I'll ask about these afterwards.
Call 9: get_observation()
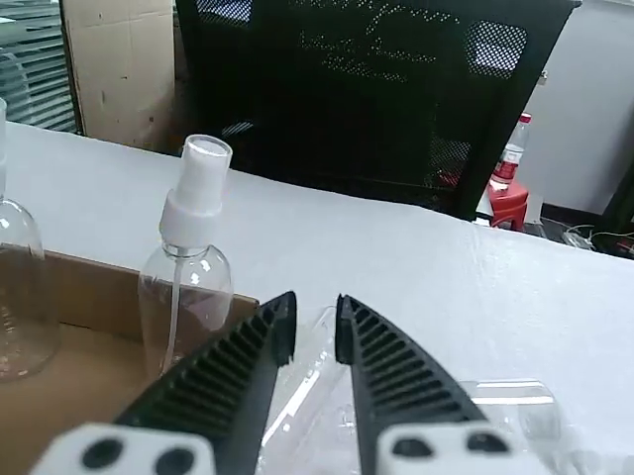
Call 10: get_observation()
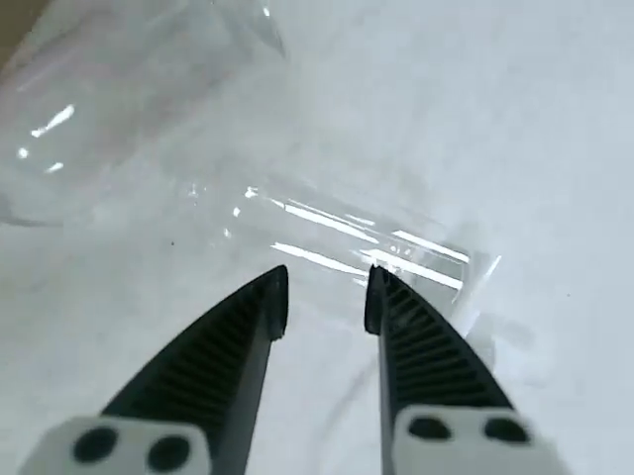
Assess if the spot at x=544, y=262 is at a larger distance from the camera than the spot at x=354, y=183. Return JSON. {"result": true}
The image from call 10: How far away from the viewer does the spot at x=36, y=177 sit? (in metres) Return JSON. {"result_m": 0.165}
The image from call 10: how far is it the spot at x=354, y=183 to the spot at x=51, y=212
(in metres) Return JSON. {"result_m": 0.120}
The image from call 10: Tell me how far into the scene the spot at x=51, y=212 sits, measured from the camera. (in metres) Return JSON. {"result_m": 0.169}
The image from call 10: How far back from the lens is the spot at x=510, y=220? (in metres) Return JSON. {"result_m": 0.219}
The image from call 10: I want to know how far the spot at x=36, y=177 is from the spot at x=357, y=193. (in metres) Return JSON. {"result_m": 0.125}
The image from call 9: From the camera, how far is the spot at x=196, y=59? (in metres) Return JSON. {"result_m": 0.585}
